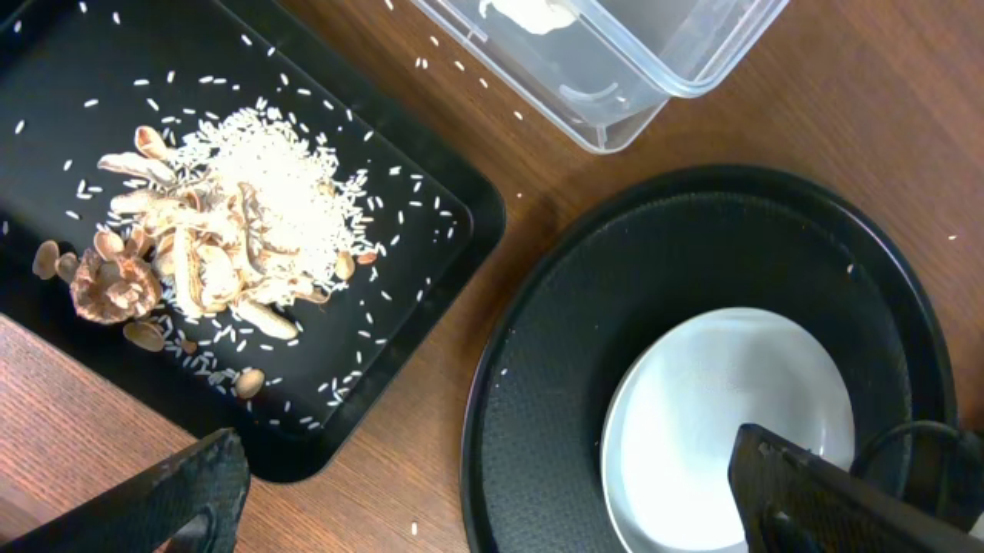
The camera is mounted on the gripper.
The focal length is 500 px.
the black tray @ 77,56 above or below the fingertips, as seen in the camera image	above
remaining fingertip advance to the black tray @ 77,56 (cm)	21.0
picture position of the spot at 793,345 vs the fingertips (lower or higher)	higher
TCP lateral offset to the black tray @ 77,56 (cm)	left 21.6
